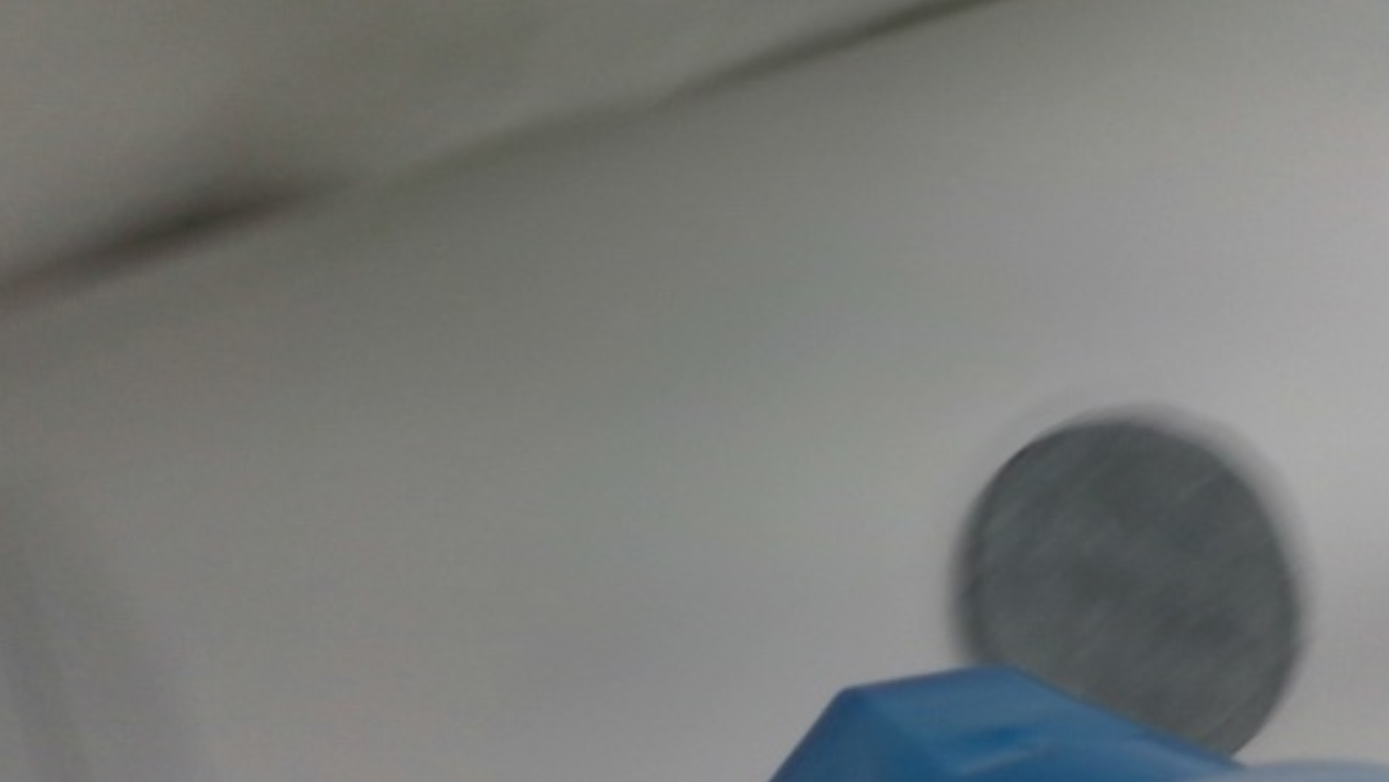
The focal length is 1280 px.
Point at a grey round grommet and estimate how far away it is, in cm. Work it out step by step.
Pixel: (1126, 565)
Opposite edges: (975, 504), (1299, 633)
Apparent span = sqrt((1299 - 975)^2 + (633 - 504)^2) = 349 px
Real span: about 8.5 cm
Distance = focal length * real span / apparent span = 1280 * 8.5 / 349 = 31.2 cm
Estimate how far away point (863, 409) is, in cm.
30.9
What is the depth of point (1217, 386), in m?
0.320
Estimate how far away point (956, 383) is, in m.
0.313
